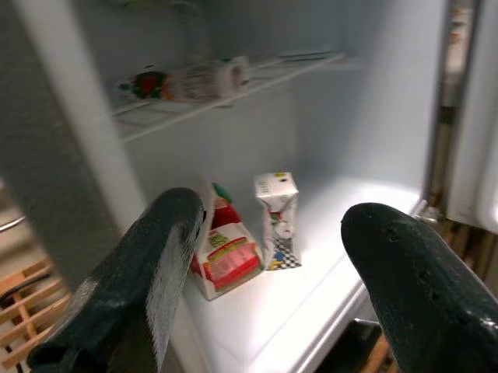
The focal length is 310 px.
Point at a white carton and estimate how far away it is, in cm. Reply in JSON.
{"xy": [276, 221], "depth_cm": 34.6}
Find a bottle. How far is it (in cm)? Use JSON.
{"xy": [187, 82], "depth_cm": 31.3}
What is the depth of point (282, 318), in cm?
30.7
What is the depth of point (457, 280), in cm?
6.1
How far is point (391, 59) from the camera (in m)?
0.393
